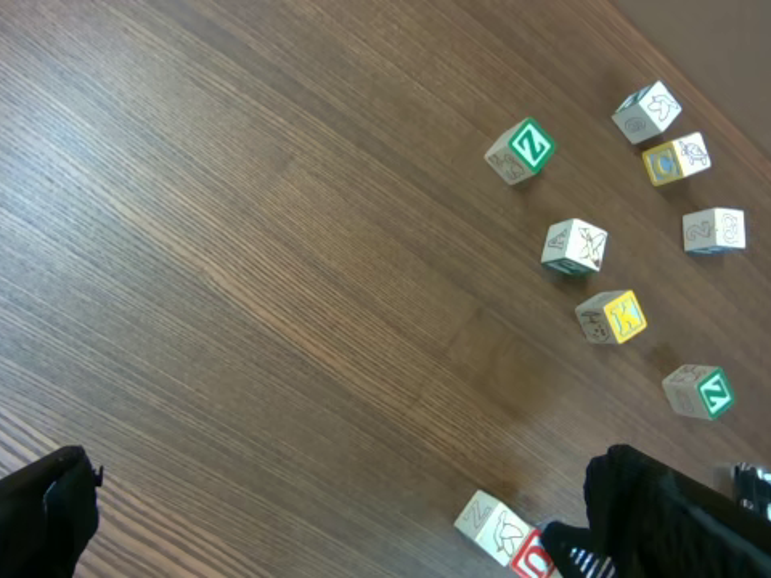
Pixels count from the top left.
Prompt: is the neighbour cube at (646,113) down or up from the pale cube at (575,243) in the photo? one word answer
Response: up

Prompt: Should the gripper move to the right or to the left in order to pull away from the pale cube at (575,243)?
Response: left

Prompt: So, are my fingers currently left of the neighbour cube at (646,113)?
Response: yes

